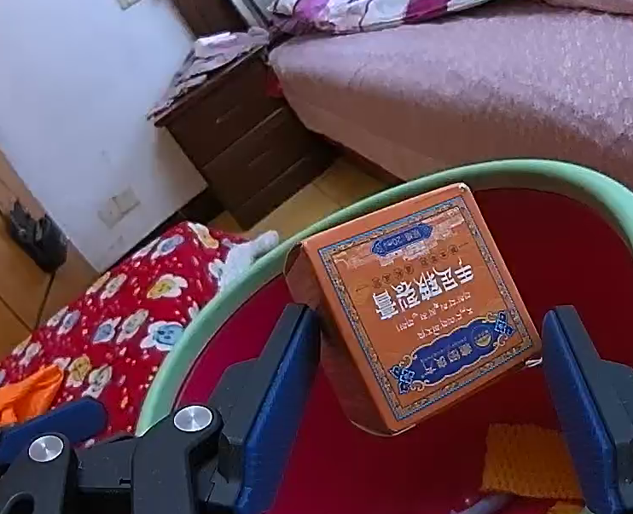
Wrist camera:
What's the depth to pixel (440,334)? A rough figure will do.

0.11 m

For the log: distance between pixel (450,430) and pixel (546,45)? A rough figure will do.

0.52 m

What is the distance between pixel (131,181) and pixel (440,334), measured point to point? A rough figure will do.

2.12 m

What's the straight distance from pixel (117,86) over to pixel (125,318)? A rough figure will do.

1.76 m

What distance separates pixel (546,45) from the camera? A rough figure will do.

0.61 m

Pixel (235,49) closer than 0.9 m to the lens?

no

hey which is further back, pixel (117,86) or pixel (450,430)

pixel (117,86)

What's the depth of pixel (125,318) in this frame? A rough figure will do.

0.43 m

